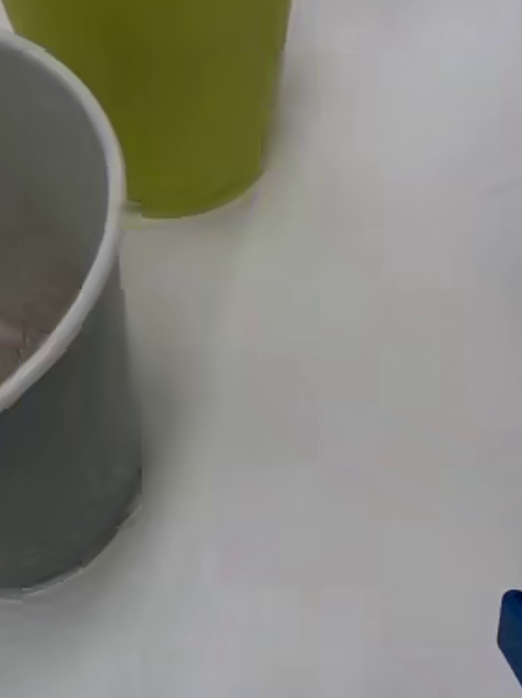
1. Let me check the distance from the surface at (267, 202) to the gray bin @ (28, 446). Give it in inches. No need to be exact. Just the number.
13
2. I'm wondering how far the surface at (379, 64) is from the green bin @ (157, 0). Give it in inches. No need to be exact. Just the number.
11
3. Compare the surface at (97, 297) with the green bin @ (157, 0): which one is closer to the camera?
surface at (97, 297)
4. quick q: the gray bin @ (28, 446) farther from cam than the surface at (481, 168)? Reply YES or NO.
NO
5. is the surface at (381, 271) behind the surface at (97, 575) depth-wise
Reply YES or NO.
YES
6. What is the distance between the camera and the surface at (267, 202)? Give it in inches. No need to be exact. Just the number.
21
